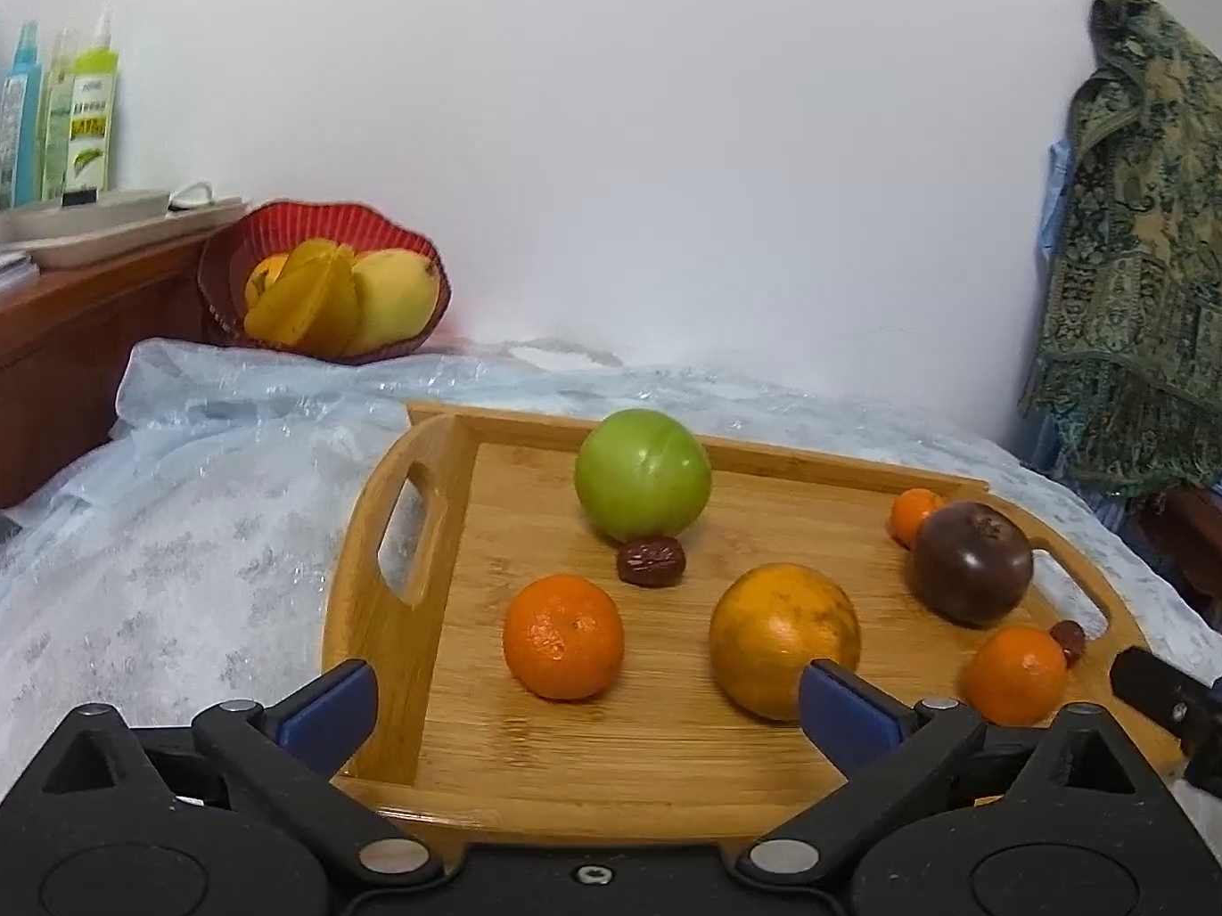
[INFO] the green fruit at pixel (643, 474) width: 2 inches.
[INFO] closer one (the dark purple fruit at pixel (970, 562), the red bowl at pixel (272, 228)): The dark purple fruit.
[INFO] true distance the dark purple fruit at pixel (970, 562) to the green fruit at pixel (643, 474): 6 inches.
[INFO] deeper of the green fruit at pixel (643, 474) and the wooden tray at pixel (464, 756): The green fruit.
